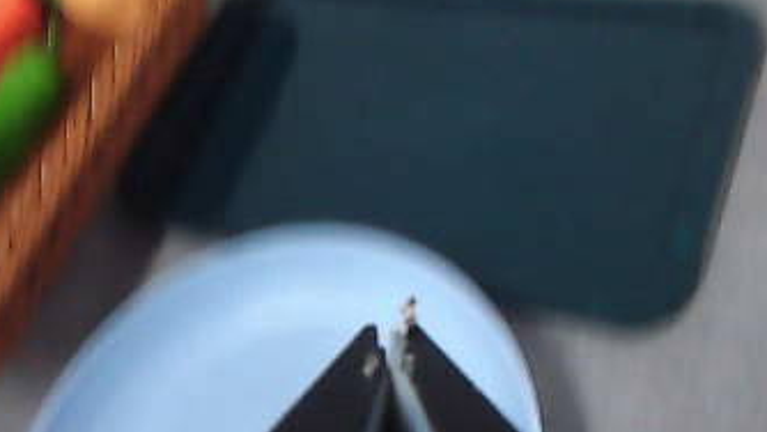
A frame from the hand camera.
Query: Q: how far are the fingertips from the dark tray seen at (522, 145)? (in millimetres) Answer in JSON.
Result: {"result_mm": 315}
